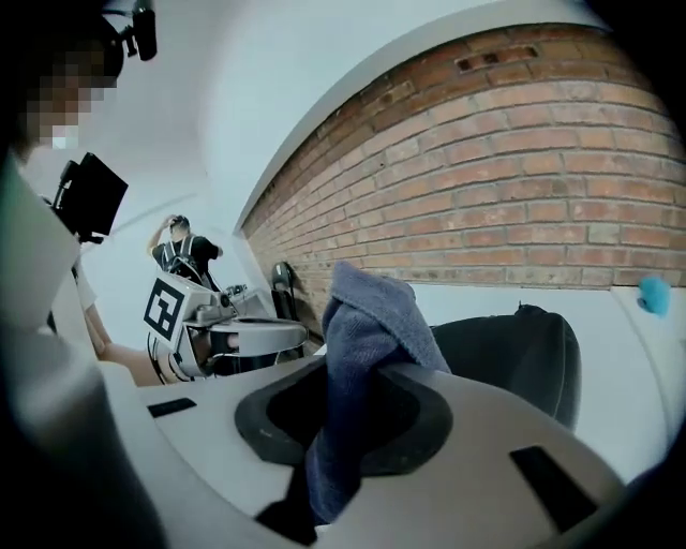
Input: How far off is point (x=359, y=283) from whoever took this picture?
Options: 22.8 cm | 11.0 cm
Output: 11.0 cm
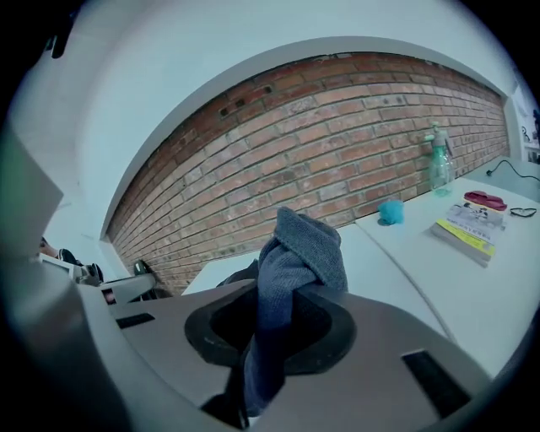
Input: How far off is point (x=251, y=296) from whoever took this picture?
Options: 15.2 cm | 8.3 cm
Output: 8.3 cm
